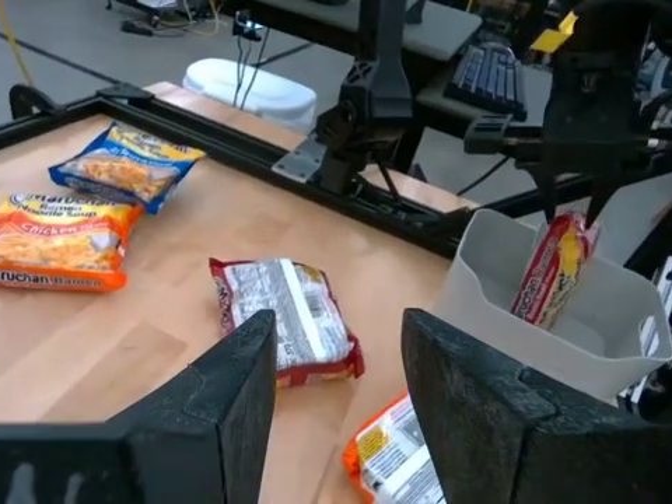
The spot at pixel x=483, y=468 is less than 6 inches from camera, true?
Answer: yes
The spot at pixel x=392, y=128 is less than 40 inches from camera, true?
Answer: yes
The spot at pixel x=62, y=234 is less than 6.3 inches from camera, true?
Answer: no
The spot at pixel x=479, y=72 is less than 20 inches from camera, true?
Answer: no
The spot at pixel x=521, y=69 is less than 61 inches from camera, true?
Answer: yes
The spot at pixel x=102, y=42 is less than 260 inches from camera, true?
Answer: yes
